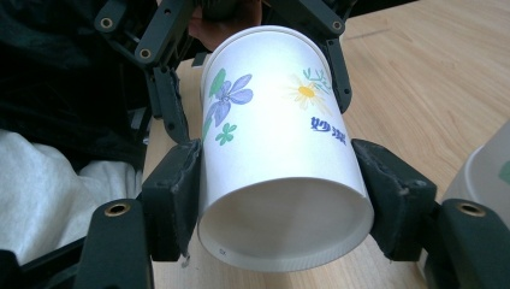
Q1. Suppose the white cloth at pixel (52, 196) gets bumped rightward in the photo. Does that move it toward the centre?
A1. Yes

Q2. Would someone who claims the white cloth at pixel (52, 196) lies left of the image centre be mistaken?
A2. No

